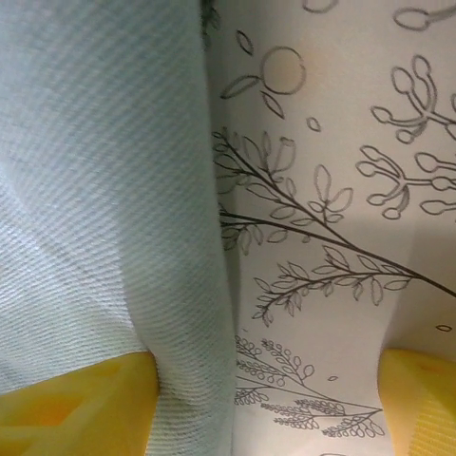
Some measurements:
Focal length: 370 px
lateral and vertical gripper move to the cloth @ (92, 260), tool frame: 4.2cm to the left / 2.8cm up.
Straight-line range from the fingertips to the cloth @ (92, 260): 5.1cm.
